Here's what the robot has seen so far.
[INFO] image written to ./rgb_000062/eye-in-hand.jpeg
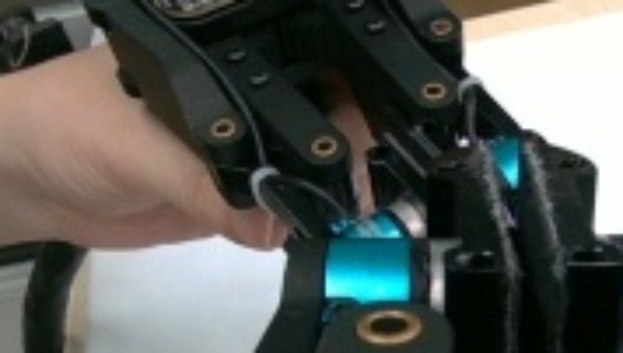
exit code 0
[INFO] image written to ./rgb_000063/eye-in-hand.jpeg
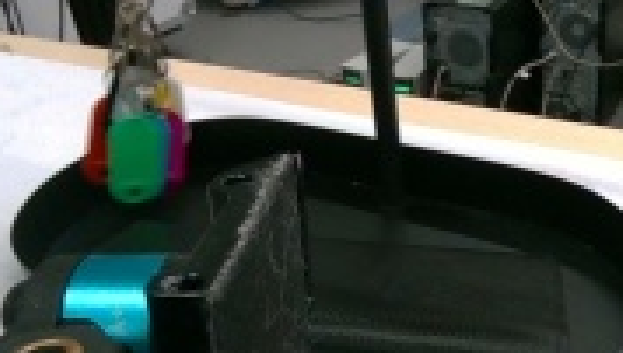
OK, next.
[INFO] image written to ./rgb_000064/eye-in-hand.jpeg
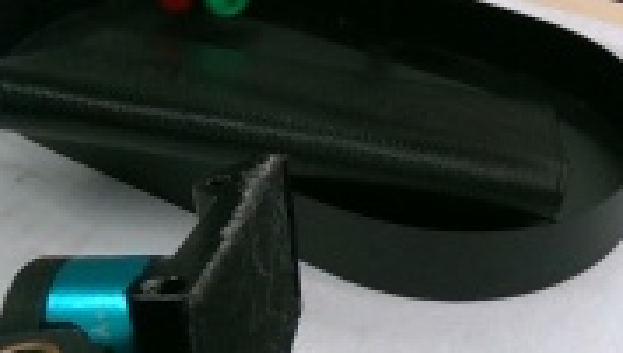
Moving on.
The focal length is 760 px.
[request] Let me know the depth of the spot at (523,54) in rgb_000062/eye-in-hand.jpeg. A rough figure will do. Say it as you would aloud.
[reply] Twenty-three inches
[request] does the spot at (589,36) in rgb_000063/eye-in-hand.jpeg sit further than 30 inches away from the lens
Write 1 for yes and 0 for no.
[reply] 1
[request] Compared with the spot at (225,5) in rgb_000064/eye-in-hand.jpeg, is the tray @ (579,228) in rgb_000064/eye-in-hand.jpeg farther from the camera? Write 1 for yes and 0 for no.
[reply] 0
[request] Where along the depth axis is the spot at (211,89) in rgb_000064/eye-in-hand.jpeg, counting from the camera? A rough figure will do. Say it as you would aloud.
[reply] Ten inches
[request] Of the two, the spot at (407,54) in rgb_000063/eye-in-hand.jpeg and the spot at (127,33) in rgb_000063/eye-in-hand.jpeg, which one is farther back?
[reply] The spot at (407,54) in rgb_000063/eye-in-hand.jpeg
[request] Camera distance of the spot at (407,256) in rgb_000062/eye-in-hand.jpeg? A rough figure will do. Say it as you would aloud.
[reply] Four inches
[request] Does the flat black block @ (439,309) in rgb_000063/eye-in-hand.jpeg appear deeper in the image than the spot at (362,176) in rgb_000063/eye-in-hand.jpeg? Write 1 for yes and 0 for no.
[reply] 0
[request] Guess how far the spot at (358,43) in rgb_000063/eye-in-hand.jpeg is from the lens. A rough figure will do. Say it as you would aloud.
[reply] One hundred one inches
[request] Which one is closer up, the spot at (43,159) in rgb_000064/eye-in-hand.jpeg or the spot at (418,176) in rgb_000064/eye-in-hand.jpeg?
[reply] The spot at (418,176) in rgb_000064/eye-in-hand.jpeg
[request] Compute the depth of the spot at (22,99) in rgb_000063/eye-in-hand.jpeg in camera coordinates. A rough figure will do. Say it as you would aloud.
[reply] Twenty-three inches
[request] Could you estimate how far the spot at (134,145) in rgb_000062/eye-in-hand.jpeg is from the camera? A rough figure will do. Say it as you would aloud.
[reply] Nine inches
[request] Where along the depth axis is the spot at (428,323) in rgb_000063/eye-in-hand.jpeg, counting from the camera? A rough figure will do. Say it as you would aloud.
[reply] Nine inches
